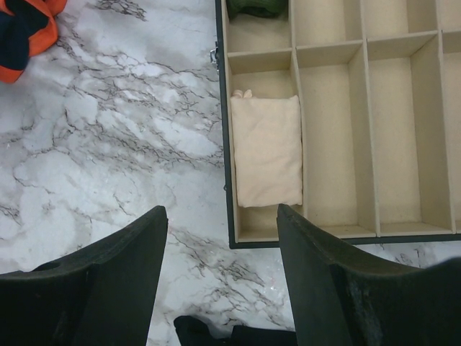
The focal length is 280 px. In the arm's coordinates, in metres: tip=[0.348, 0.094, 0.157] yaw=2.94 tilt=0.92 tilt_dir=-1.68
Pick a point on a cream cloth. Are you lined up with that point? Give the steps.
Cream cloth: at (266, 124)
Going straight down, the gripper lands at: (238, 202)
Offset right in the picture: about 0.025 m
Offset up in the picture: about 0.066 m
Picture right, in the arm's axes = (cos(yaw), sin(yaw)) = (cos(2.94), sin(2.94)) = (-0.980, 0.200)
Picture up, in the arm's axes = (-sin(yaw), cos(yaw)) = (-0.200, -0.980)
Move = offset right * picture right + offset up * picture up = 0.025 * (-0.980, 0.200) + 0.066 * (-0.200, -0.980) = (-0.038, -0.060) m
Target = tip + move = (0.348, 0.094) + (-0.038, -0.060) = (0.310, 0.034) m
Distance to move = sqrt((-0.038)^2 + (-0.060)^2) = 0.071 m
Lined up (within 0.02 m)? 0.071 >= 0.02, so no
